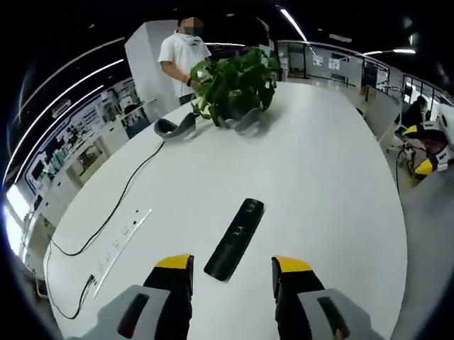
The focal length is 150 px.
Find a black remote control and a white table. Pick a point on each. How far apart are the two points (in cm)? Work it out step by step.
Black remote control: pixel (235, 238), depth ≈ 22.3 cm
White table: pixel (327, 184), depth ≈ 27.4 cm
Offset across the image ≈ 21.2 cm
Depth offset = 27.4 − 22.3 = 5.1 cm
Straight-line distance = √(offset across the image² + depth offset²) = √(21.2² + 5.1²) = 21.8 cm
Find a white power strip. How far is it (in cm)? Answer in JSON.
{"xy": [120, 240], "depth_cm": 24.8}
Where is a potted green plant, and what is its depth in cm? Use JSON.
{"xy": [234, 81], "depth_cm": 39.5}
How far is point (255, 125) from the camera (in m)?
0.431
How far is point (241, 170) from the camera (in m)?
0.342
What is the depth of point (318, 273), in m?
0.164
